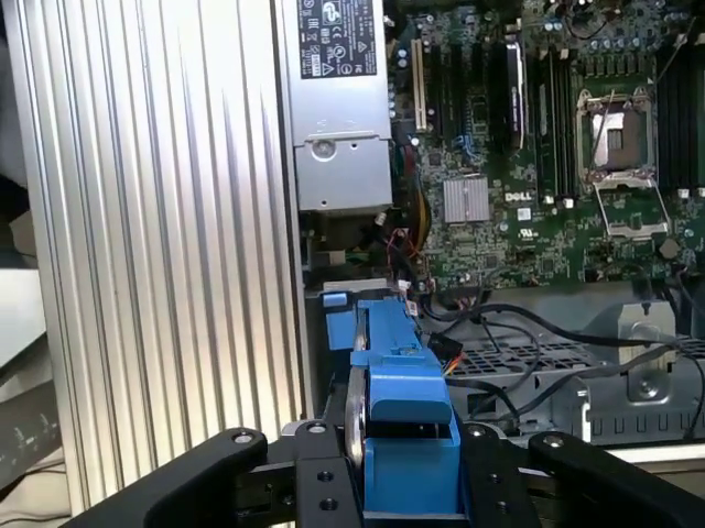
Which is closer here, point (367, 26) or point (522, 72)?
point (367, 26)

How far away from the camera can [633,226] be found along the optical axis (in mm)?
452

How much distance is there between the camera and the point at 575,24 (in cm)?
43.7

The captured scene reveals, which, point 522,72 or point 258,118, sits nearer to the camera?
point 258,118

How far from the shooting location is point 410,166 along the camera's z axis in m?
0.379

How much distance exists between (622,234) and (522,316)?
13.3 cm

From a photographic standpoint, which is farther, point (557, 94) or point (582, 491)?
point (557, 94)

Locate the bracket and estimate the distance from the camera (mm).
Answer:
(402, 422), 103 mm

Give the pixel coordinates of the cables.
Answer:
[518, 331]

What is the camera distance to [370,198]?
306mm

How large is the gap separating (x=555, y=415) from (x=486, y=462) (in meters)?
0.312

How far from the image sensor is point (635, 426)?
0.378m

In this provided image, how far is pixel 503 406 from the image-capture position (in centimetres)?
37.5

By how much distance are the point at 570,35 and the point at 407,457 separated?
487 millimetres

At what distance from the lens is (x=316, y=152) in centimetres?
30.4

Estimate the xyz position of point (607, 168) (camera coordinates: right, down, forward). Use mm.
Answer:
(263, -105, 446)

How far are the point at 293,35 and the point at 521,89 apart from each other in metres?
0.201

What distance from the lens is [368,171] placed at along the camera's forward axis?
305mm

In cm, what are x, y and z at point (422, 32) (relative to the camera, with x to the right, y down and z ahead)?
(7.1, -24.1, 43.9)
